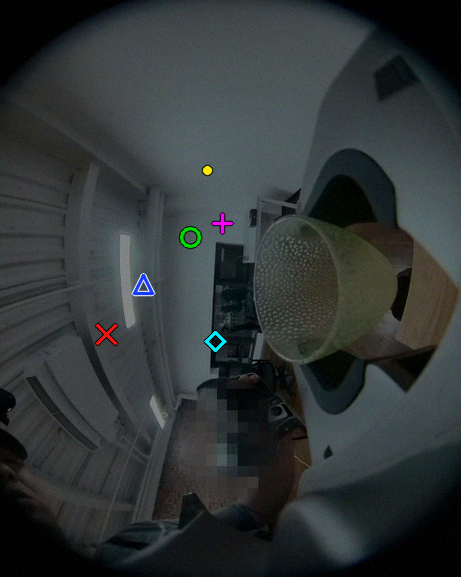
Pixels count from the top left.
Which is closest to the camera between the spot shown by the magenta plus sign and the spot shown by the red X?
The spot shown by the red X
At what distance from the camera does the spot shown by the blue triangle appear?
2.29 m
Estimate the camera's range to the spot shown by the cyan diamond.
3.62 m
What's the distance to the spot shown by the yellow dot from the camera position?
1.45 m
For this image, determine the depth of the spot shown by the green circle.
2.73 m
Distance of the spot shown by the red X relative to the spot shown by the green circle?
2.36 m
